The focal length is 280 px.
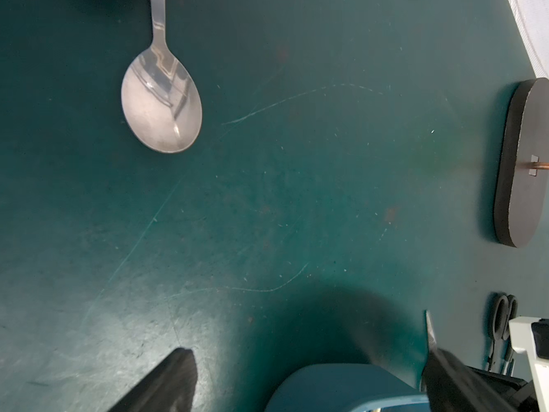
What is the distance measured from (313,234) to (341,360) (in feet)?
0.38

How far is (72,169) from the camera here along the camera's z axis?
14.8 cm

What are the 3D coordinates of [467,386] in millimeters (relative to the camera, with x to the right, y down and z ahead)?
(54, 47, 69)

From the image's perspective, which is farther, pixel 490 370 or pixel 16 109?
pixel 490 370

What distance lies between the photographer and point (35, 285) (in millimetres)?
146

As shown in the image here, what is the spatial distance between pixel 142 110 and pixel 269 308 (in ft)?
0.46

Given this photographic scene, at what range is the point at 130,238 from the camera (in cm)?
16.1

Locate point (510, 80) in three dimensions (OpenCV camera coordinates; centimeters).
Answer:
(30.6, -15.3, 32.0)

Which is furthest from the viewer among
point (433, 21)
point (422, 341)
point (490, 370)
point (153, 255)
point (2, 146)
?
point (490, 370)

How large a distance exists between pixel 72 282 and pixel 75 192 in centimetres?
4.2

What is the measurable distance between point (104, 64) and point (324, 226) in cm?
16.0

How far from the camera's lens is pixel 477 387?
0.07m

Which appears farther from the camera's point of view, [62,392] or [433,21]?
[433,21]

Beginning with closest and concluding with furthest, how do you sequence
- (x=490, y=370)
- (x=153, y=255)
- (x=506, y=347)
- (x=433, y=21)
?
(x=153, y=255) → (x=433, y=21) → (x=490, y=370) → (x=506, y=347)

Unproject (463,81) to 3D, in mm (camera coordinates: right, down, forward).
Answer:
(206, -127, 277)

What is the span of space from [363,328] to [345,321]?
0.086ft

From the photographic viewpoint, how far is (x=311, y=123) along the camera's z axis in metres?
0.20

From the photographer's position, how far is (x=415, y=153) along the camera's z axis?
25.4 centimetres

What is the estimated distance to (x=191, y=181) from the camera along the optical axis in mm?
171

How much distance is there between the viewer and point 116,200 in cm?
15.6

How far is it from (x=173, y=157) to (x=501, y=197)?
0.38 m

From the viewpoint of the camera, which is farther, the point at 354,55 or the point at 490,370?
the point at 490,370

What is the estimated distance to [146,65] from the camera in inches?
5.67
